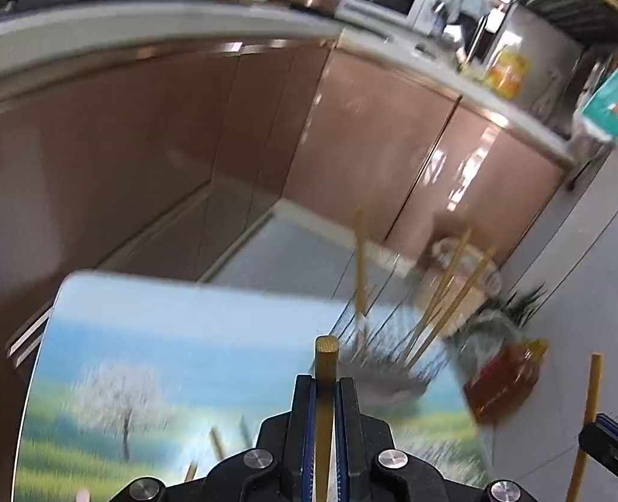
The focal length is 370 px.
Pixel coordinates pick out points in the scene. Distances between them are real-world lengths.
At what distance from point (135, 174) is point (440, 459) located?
600 mm

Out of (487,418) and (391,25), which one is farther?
(391,25)

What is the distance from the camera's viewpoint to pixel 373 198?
1342 mm

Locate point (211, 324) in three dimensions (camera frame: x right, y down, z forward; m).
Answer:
(-0.130, 0.095, 0.468)

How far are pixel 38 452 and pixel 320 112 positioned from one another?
1.240 m

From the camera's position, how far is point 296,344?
0.487m

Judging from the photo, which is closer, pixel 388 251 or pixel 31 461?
pixel 31 461

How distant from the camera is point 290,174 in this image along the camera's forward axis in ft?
4.633

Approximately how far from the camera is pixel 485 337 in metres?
1.146

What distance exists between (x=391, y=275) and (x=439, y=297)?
1027 mm

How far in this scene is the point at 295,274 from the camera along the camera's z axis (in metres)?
1.296

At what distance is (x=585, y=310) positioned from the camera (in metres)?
0.840

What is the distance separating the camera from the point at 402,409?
45.2cm

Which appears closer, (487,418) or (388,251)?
(487,418)

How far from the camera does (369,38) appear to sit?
3.416ft

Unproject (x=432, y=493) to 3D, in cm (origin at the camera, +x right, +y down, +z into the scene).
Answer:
(2.5, 4.9, 6.0)

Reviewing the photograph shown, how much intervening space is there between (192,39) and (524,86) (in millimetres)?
1484

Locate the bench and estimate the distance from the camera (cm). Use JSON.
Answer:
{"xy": [174, 313], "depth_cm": 45.9}
